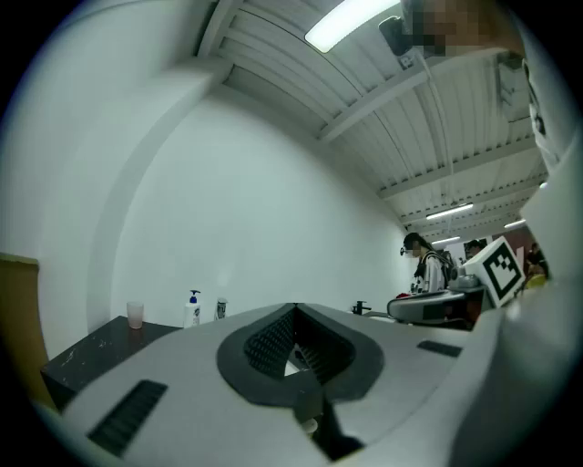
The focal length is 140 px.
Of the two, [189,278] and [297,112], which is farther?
[297,112]

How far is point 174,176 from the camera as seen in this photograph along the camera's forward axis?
24.14 inches

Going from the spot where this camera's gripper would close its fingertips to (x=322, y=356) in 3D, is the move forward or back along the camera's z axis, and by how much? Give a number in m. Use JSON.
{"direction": "back", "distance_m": 0.042}

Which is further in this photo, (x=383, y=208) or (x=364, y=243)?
(x=383, y=208)

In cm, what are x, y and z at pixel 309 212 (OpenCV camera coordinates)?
(13.3, -18.7, 121.5)

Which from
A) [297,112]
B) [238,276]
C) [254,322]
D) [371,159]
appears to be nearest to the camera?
[254,322]

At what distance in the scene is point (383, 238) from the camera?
7.702 ft

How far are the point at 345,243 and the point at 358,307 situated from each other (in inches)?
28.52

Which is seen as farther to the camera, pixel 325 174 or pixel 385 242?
pixel 385 242

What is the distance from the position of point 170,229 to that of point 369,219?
2.41 m

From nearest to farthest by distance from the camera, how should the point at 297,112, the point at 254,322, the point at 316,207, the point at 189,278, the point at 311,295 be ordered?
the point at 254,322 → the point at 189,278 → the point at 311,295 → the point at 316,207 → the point at 297,112

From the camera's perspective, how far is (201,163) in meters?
0.73

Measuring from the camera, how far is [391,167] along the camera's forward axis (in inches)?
88.18

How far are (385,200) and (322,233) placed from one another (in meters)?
2.79

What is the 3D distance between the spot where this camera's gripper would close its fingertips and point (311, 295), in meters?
1.02

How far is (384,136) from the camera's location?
1.68m

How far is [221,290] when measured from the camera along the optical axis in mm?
662

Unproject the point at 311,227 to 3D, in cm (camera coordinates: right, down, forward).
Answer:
(15.4, -5.5, 119.3)

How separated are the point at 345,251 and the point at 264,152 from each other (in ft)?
4.12

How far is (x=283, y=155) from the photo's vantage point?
47.13 inches

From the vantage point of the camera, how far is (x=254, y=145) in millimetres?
1012

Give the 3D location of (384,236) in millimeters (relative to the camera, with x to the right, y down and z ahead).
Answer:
(1773, 55, 2420)

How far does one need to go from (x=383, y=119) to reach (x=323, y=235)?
1.95 meters

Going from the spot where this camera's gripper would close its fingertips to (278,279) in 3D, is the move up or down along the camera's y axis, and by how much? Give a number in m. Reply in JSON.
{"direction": "down", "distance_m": 0.250}

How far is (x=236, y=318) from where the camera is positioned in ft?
0.24

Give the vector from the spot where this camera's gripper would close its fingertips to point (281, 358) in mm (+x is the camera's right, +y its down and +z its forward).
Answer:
(-18, 38, -30)
